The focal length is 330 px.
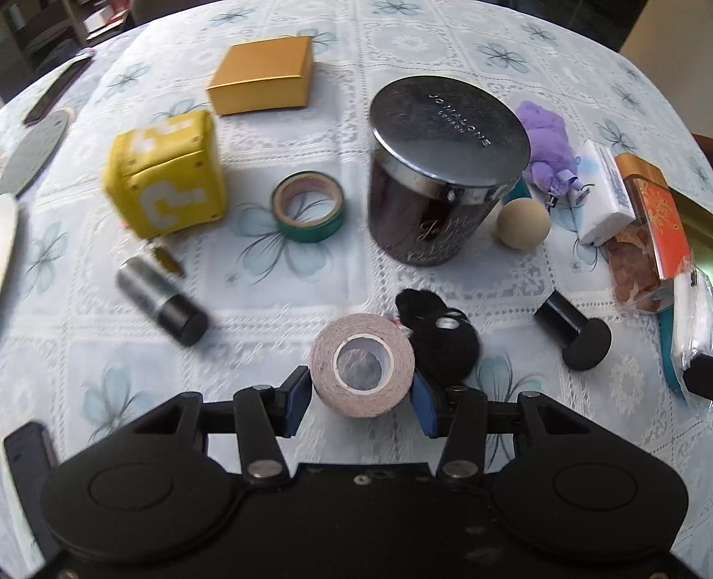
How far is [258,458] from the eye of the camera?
63 mm

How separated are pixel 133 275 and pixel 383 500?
0.200 metres

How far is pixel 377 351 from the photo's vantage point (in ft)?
0.471

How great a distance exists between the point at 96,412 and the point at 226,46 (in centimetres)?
41.8

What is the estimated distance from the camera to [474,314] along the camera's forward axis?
20.7 cm

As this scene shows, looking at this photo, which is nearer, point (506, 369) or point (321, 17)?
point (506, 369)

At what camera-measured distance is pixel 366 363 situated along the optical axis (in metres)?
0.148

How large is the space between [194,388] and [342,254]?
129 millimetres

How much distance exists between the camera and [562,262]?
0.225m

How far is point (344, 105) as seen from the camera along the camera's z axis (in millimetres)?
264

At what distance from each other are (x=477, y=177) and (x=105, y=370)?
0.846 feet

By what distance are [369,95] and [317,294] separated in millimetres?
199

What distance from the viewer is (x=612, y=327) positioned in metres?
0.209

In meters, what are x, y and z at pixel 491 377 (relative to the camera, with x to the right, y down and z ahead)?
(0.080, 0.052, 0.194)

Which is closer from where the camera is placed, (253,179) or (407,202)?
(407,202)

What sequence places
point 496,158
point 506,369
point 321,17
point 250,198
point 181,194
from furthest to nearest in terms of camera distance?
point 321,17 > point 250,198 > point 506,369 > point 181,194 > point 496,158

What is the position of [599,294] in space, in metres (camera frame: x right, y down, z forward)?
(0.188, 0.000, 0.218)

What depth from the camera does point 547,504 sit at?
4.5cm

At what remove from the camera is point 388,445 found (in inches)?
7.02

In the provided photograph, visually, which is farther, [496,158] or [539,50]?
[539,50]

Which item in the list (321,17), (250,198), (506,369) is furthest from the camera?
(321,17)

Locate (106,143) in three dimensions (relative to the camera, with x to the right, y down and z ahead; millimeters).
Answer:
(-274, -160, 248)

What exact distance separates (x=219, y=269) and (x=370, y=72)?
246 mm
